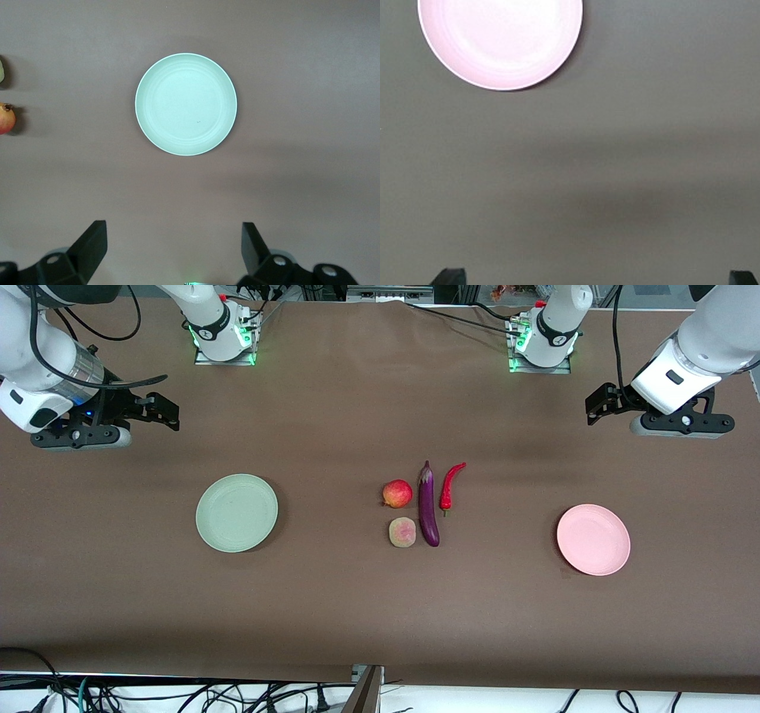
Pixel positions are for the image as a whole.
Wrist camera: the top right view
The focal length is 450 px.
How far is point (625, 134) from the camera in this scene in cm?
56.9

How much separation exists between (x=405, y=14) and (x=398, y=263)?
13.54 inches

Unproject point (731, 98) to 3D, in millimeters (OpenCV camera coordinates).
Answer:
(204, -54, 536)

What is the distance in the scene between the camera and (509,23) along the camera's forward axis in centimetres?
55.2

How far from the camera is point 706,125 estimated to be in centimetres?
54.9

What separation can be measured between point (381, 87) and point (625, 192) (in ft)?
1.131

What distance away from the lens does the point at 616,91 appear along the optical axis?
556 mm

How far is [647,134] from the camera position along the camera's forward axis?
0.564m

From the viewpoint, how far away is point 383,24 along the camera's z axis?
1.907 ft

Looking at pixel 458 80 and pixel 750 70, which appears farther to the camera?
pixel 458 80

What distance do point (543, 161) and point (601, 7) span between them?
8.37 inches

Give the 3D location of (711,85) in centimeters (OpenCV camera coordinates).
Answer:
(17.7, -7.1, 53.6)

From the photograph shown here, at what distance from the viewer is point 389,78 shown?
598 millimetres

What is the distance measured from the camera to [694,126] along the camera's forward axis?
0.552 m

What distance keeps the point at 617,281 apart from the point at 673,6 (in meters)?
0.376

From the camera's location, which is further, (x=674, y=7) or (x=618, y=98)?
(x=618, y=98)
